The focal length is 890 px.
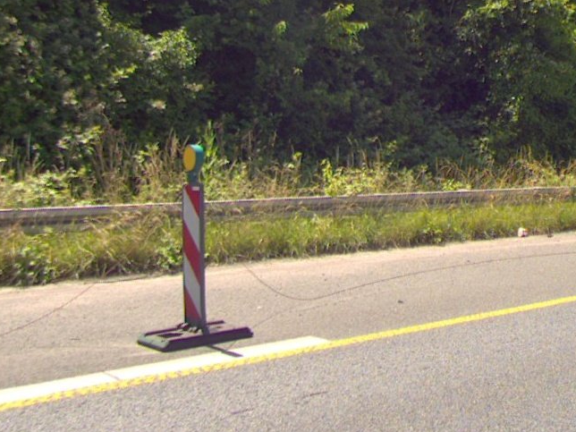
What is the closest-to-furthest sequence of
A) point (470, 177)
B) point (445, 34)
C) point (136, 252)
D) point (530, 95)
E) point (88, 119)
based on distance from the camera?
1. point (136, 252)
2. point (88, 119)
3. point (470, 177)
4. point (530, 95)
5. point (445, 34)

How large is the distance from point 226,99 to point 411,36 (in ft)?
19.1

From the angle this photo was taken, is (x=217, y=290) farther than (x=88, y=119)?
No

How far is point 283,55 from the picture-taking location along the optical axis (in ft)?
53.6

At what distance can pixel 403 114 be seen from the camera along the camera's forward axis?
750 inches

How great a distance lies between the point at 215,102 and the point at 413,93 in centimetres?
467

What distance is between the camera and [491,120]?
2038 centimetres

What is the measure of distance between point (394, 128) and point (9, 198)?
9507mm

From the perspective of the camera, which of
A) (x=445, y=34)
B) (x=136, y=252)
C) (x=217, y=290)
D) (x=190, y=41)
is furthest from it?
(x=445, y=34)

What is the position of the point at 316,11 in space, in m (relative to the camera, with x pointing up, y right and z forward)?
(4.12, 0.59, 18.37)

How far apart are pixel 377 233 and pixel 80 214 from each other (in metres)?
4.42

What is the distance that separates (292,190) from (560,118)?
32.8ft

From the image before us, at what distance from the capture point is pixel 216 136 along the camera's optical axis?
1531cm

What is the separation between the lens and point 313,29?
56.1 ft

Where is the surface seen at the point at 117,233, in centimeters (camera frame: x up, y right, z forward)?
(-19, -206, 1124)

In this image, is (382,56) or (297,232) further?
(382,56)

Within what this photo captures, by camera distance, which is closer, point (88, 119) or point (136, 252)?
point (136, 252)

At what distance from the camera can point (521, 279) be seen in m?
9.84

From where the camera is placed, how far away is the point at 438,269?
10775mm

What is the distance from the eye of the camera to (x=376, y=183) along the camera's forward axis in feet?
46.0

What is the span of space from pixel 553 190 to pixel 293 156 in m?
4.96

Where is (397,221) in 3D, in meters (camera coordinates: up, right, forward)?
(-0.08, 1.72, 13.78)

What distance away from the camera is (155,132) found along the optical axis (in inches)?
590
